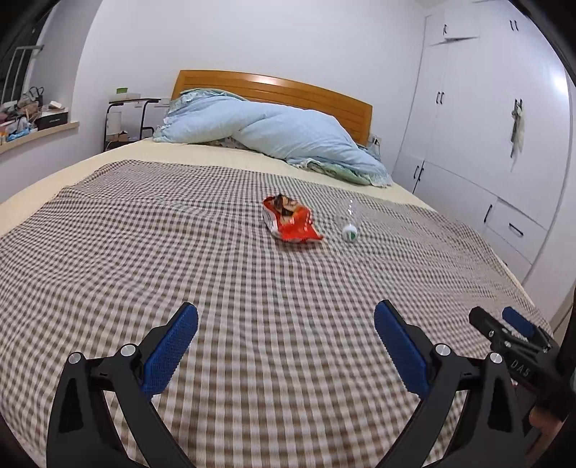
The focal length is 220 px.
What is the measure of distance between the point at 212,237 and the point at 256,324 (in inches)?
6.73

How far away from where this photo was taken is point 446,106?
1161 mm

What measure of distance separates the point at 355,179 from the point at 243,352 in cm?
94.3

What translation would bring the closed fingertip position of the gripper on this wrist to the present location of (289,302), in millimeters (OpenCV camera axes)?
(6, 36, 123)

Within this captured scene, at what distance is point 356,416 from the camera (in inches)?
5.38

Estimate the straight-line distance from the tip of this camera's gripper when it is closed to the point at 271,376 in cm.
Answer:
8.7

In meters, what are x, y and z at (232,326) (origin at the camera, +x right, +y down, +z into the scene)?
(-0.051, 0.083, 0.203)

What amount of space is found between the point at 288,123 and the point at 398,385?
1132mm

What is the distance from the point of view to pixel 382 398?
0.153m

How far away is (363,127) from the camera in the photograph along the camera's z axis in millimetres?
1662

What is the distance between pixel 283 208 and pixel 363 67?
1.959 meters

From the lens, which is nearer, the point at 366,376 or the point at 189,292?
the point at 366,376

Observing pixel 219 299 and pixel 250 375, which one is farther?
pixel 219 299

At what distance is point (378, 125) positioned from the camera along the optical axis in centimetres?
171.0

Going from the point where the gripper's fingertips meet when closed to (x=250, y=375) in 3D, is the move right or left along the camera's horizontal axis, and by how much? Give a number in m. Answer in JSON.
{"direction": "left", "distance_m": 0.029}

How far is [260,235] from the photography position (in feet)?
1.217

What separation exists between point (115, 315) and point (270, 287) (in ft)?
0.607

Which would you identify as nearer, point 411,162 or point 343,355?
point 343,355

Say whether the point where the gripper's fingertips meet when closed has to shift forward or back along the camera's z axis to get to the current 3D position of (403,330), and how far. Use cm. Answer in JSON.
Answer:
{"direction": "back", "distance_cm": 5.2}

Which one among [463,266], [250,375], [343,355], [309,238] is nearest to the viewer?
[250,375]

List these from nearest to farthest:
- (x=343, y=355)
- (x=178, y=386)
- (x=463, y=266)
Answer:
1. (x=178, y=386)
2. (x=343, y=355)
3. (x=463, y=266)

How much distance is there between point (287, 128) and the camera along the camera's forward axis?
1005mm

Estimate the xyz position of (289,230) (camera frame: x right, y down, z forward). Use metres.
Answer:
(0.007, -0.018, 0.351)

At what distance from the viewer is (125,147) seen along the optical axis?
34.80 inches

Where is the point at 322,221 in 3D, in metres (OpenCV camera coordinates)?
(0.084, -0.045, 0.484)

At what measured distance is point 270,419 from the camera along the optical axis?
0.128 m

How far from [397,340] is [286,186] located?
25.10 inches
